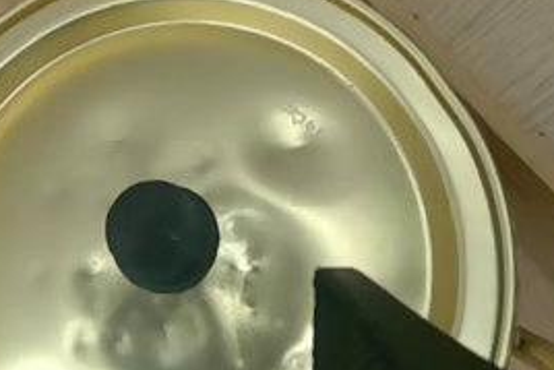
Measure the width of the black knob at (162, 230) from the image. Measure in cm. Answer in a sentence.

The black knob at (162, 230) has a width of 2.6 cm.

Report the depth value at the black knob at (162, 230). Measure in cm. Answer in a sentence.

The estimated depth of the black knob at (162, 230) from the camera is 18.6 cm.

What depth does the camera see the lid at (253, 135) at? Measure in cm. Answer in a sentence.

The lid at (253, 135) is at a depth of 22.1 cm.

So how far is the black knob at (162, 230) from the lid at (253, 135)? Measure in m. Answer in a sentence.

A string stretched from the black knob at (162, 230) to the lid at (253, 135) would measure 0.047 m.

